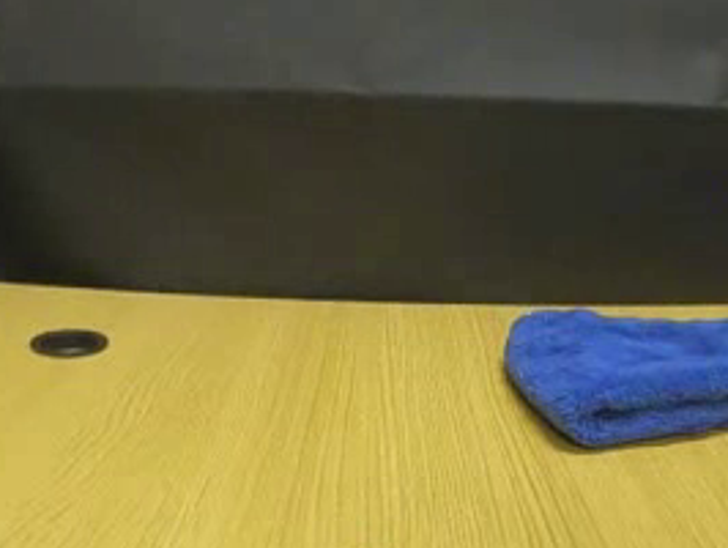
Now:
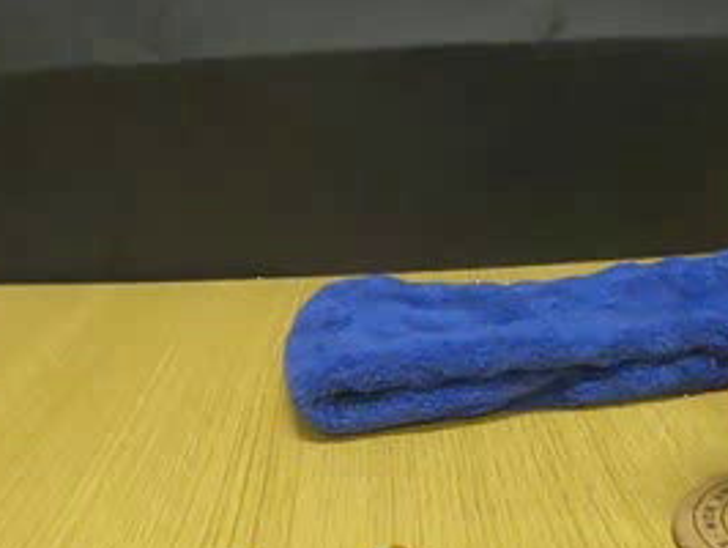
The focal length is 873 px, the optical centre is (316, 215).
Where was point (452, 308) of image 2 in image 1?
[658, 340]
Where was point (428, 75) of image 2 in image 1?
[607, 127]
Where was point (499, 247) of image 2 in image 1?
[650, 287]
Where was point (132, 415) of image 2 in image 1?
[389, 429]
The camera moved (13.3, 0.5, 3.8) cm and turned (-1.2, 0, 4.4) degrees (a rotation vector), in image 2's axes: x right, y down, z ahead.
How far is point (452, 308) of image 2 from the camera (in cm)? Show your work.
Same point in image 1: (658, 340)
Lens distortion: too large to triangulate
Depth ≈ 43.4 cm
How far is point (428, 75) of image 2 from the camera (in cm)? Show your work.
Same point in image 1: (607, 127)
Lens distortion: too large to triangulate
Depth ≈ 58.0 cm
